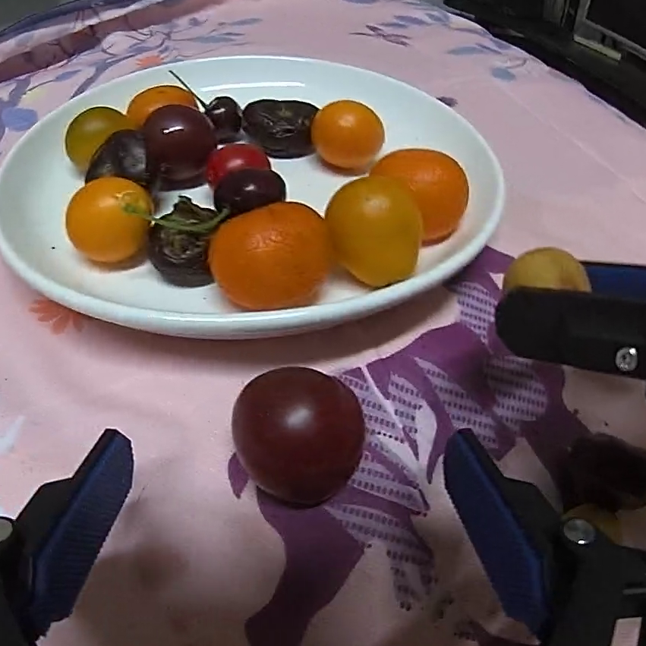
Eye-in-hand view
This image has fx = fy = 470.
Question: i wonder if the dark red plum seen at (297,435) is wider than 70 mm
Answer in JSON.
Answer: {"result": false}

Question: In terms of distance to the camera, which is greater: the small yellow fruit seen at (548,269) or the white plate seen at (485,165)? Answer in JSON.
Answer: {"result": "white plate"}

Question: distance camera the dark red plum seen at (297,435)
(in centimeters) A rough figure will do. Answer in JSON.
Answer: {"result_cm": 12}

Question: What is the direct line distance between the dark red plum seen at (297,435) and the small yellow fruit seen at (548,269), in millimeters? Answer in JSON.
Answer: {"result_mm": 79}

